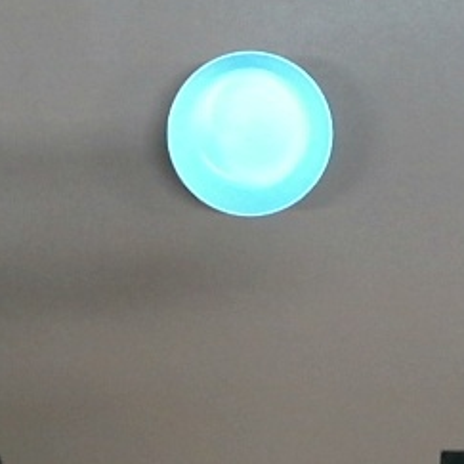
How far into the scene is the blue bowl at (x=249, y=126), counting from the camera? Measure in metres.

0.571 m

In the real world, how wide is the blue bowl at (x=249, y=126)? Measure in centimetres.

12.3 cm

